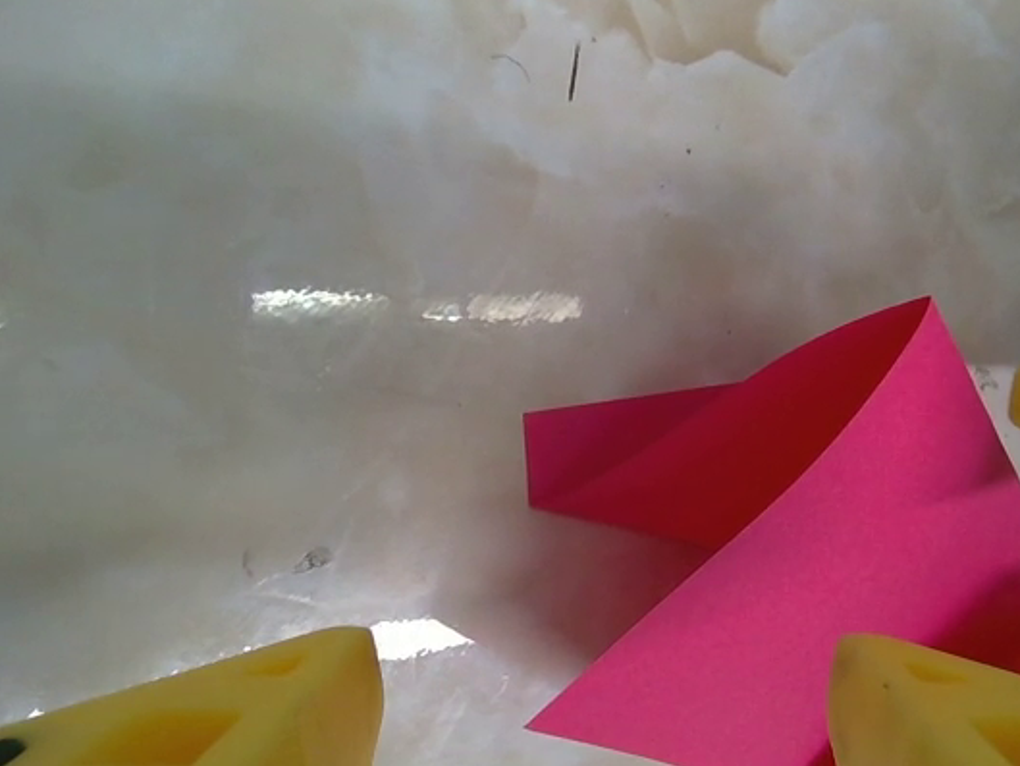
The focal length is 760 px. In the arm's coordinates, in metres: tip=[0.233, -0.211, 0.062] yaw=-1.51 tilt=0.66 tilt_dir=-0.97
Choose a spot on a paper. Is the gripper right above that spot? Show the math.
Paper: at (851, 491)
Spot straight below the gripper: (450, 551)
Offset right in the picture ≈ 0.075 m
Offset up in the picture ≈ 0.006 m
Picture right, in the arm's axes = (cos(yaw), sin(yaw)) = (cos(-1.51), sin(-1.51)) = (0.061, -0.998)
Picture up, in the arm's axes = (-sin(yaw), cos(yaw)) = (0.998, 0.061)
Move = offset right · picture right + offset up · picture up = 0.075 · (0.061, -0.998) + 0.006 · (0.998, 0.061) = (0.011, -0.074) m
Goal = tip + move = (0.233, -0.211) + (0.011, -0.074) = (0.244, -0.285) m
Distance to move = √(0.011² + (-0.074)²) = 0.075 m
Lined up (within 0.02 m)? 0.075 ≥ 0.02, so no
